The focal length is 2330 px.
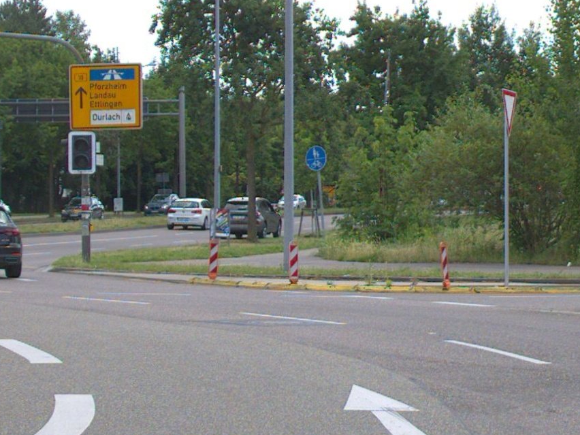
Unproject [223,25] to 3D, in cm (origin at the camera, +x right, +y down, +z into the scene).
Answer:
(-222, -637, 7784)

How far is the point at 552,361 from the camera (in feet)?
62.6

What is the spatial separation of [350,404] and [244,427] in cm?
168

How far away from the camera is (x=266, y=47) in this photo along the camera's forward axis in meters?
77.4

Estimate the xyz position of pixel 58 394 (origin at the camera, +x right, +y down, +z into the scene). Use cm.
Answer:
(-152, 116, 1540)

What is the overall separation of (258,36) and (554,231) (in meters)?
28.2

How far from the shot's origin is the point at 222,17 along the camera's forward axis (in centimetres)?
7822

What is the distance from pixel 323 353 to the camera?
19491 millimetres

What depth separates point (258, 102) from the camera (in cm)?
7917

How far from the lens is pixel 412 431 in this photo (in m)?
13.5

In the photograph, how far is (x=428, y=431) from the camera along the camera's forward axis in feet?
44.3

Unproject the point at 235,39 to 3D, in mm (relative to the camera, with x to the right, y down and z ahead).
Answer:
(-1725, -5614, 74035)

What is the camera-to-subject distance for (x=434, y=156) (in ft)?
174

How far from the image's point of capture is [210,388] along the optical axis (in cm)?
1616
